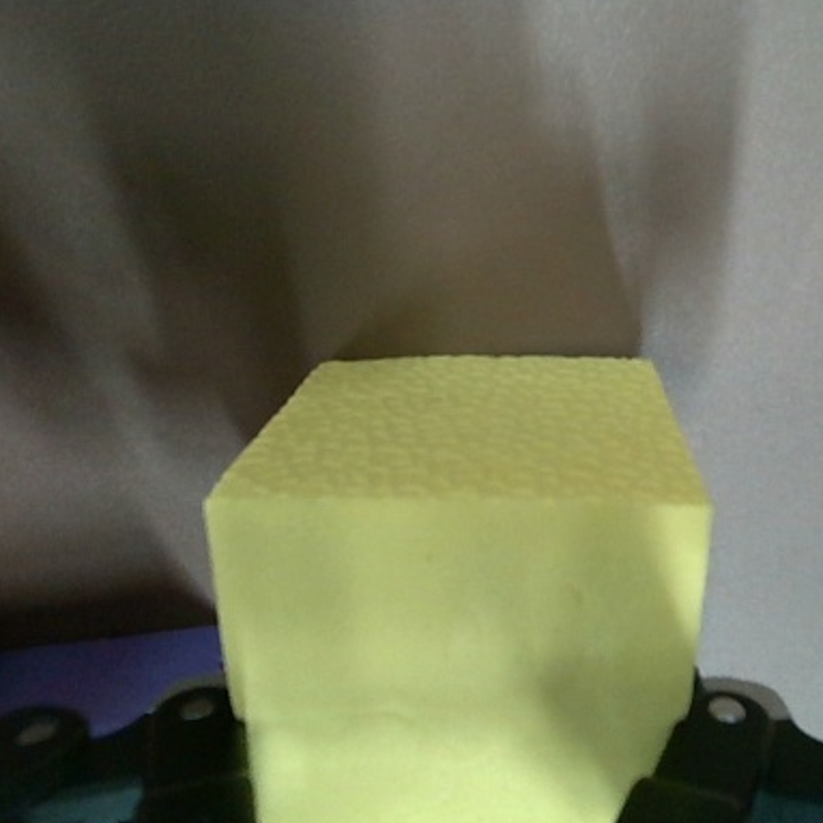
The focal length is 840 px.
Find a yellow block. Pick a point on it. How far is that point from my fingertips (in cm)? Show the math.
Where the fingertips would meet: pixel (483, 661), depth ≈ 16.4 cm
Yellow block: pixel (458, 542), depth ≈ 10.1 cm
Ahead = object depth - fingertip depth = 10.1 - 16.4 = -6.3 cm
Right of the fingertips ≈ 0.1 cm
Down from the fingertips ≈ -3.8 cm
Straight-line distance = √(ahead² + right² + down²) = √((-6.3)² + 0.1² + (-3.8)²) = 7.4 cm
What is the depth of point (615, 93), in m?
0.13
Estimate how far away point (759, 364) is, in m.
0.16
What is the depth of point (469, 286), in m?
0.15
